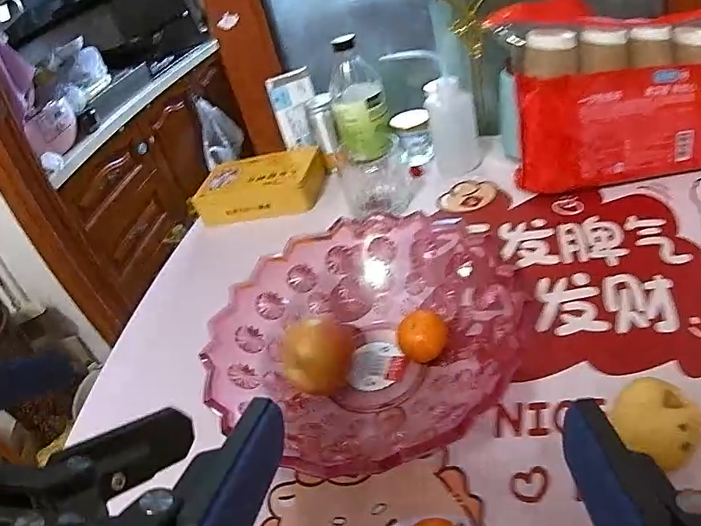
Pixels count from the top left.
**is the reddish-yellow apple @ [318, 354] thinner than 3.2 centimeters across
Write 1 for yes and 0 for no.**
0

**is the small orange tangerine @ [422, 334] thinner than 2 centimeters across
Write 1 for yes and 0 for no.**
0

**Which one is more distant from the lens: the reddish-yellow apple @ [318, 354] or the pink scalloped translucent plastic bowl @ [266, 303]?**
the pink scalloped translucent plastic bowl

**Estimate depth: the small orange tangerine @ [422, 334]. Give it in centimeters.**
39.8 centimeters

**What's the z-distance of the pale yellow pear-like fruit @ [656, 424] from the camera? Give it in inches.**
11.1 inches

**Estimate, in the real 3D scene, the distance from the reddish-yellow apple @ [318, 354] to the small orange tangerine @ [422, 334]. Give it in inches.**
3.5 inches

